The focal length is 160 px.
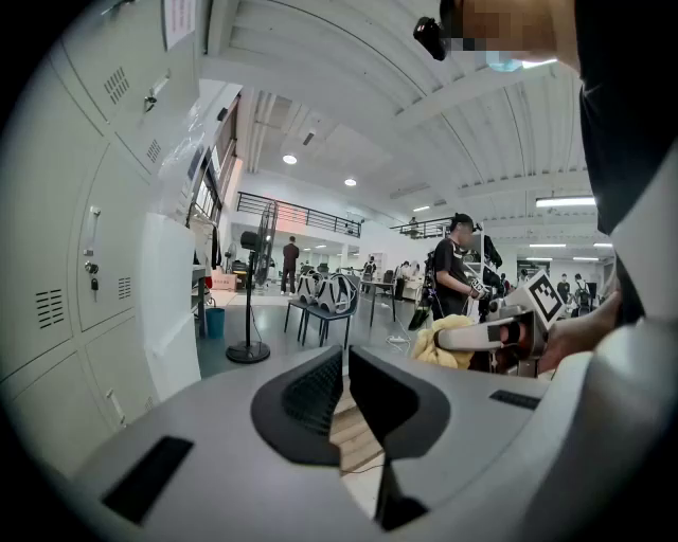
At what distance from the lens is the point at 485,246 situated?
1664mm

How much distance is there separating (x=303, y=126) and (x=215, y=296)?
479.5 centimetres

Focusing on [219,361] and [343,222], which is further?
[343,222]

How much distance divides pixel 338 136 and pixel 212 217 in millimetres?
4057

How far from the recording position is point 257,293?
3897 millimetres

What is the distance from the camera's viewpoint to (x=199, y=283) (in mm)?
1370

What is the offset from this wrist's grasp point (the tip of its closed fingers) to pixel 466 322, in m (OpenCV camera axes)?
(0.142, 0.010, 0.050)

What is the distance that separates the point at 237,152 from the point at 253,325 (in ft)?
17.390

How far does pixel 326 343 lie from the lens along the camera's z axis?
1.777m

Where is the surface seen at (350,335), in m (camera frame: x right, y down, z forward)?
(0.105, 0.885, 2.077)

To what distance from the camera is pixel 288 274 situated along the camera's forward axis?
4464mm

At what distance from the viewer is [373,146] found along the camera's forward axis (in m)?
3.880

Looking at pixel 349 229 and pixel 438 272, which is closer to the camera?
pixel 438 272

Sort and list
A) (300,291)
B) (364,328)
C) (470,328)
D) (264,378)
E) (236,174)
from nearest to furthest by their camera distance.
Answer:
(264,378)
(470,328)
(300,291)
(364,328)
(236,174)

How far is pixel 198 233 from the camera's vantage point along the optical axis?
165.8 centimetres

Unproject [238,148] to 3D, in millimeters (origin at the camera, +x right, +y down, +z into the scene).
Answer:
(-3165, -3724, 3679)

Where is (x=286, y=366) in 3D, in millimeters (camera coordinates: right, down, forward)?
(-28, 49, 72)

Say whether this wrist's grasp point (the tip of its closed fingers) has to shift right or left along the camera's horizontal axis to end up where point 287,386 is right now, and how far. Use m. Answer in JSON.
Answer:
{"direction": "left", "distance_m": 0.031}

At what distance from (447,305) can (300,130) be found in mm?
5160

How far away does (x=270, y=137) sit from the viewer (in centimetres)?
367.0

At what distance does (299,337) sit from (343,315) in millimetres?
662

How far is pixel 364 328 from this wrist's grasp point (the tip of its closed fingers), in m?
2.424

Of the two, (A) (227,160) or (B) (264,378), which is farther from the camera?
(A) (227,160)

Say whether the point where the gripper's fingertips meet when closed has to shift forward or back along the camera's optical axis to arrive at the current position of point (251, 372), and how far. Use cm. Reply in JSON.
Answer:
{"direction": "back", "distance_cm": 4.7}

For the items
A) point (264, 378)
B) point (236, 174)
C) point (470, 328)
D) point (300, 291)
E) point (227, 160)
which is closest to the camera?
point (264, 378)

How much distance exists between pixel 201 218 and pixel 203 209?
1655 millimetres

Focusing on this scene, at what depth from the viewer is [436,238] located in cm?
612.1
